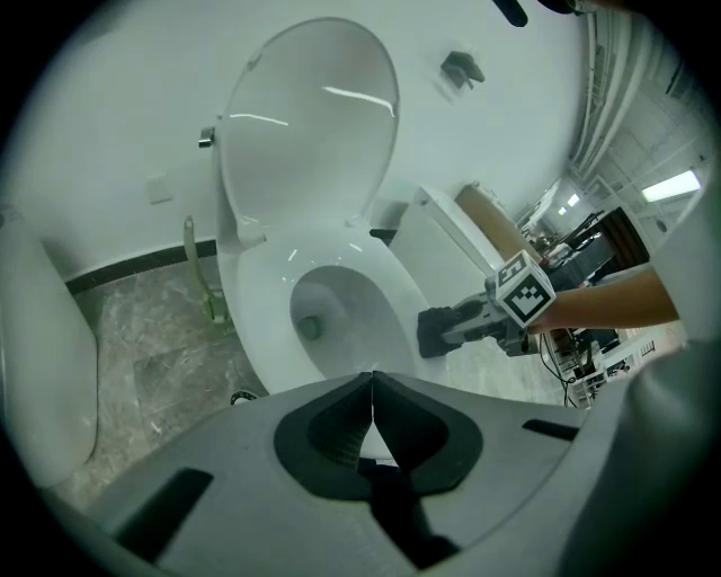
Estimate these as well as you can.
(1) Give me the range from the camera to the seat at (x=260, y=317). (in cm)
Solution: about 22.4cm
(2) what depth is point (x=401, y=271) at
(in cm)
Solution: about 40.5cm
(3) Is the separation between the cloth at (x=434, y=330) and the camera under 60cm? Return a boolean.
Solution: true
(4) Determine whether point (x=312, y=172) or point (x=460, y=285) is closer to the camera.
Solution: point (x=312, y=172)
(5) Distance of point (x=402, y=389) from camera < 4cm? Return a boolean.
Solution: false
